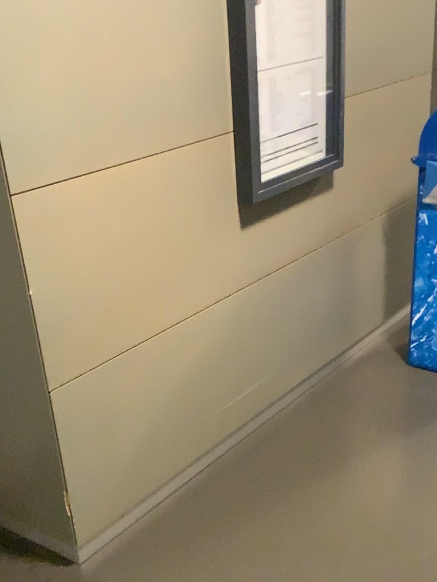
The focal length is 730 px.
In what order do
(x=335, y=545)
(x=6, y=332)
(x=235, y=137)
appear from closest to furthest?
(x=6, y=332) → (x=335, y=545) → (x=235, y=137)

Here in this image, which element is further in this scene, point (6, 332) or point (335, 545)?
point (335, 545)

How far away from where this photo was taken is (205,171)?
216 centimetres

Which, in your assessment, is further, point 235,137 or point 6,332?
point 235,137

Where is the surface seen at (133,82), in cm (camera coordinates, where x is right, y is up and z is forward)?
(-22, 52, 186)

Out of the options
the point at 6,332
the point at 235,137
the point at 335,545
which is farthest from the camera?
the point at 235,137

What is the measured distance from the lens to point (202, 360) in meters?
2.32

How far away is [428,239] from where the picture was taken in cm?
281

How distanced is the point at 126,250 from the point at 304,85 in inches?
34.9

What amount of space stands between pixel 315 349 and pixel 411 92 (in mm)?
1147

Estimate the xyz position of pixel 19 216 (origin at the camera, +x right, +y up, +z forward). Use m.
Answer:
(-0.46, 0.17, 1.69)

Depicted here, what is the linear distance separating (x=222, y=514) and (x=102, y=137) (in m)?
1.18

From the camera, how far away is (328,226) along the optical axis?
2756mm

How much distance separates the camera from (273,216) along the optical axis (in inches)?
96.9

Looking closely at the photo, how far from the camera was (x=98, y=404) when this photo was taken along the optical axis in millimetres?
1985

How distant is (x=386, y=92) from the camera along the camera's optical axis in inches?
114

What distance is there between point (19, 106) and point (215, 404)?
1199 millimetres

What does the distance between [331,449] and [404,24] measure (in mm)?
1660

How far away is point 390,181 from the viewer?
3054mm

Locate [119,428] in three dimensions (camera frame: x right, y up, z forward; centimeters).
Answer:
(-28, -40, 207)

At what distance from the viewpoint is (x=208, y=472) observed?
2.42 m

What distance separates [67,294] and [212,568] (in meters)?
0.87
